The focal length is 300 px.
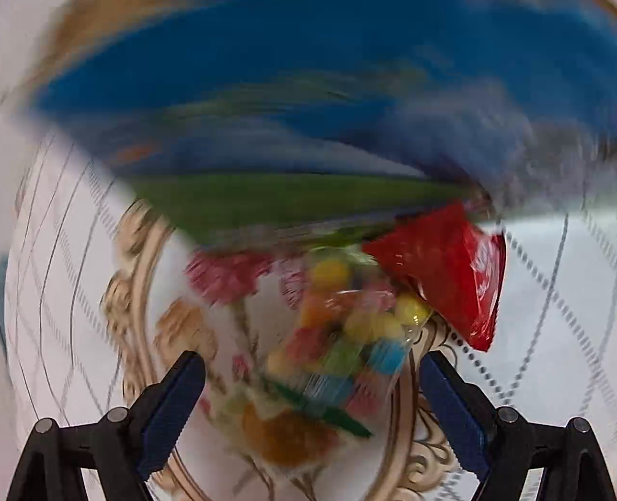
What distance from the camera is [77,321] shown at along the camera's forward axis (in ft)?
0.519

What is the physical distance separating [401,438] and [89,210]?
0.799 ft

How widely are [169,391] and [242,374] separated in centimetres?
5.4

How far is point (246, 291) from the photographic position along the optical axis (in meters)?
0.134

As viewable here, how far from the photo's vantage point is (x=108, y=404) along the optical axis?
14.4 centimetres

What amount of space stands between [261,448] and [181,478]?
0.218ft

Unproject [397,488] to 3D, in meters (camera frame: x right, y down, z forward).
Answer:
(0.046, 0.122, 0.110)

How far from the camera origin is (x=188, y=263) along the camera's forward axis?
14.1 centimetres

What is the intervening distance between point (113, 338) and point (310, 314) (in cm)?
12.6

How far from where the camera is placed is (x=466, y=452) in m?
0.062

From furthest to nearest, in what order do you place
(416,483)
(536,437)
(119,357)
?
(119,357) > (416,483) > (536,437)

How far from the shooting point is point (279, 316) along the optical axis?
130 millimetres

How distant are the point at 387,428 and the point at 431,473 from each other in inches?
1.52

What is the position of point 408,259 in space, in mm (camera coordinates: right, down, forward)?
(38, 3, 108)

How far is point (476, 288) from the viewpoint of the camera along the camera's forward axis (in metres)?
0.092

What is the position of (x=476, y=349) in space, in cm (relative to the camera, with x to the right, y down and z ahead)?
(7.0, 4.0, 10.2)

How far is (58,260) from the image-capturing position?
0.568ft

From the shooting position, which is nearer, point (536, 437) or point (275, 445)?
point (536, 437)

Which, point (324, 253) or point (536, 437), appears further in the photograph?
point (324, 253)

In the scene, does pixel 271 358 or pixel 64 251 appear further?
pixel 64 251

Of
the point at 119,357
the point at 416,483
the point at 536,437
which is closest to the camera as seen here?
the point at 536,437

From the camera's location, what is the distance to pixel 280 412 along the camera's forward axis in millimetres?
125

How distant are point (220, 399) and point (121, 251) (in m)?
0.105
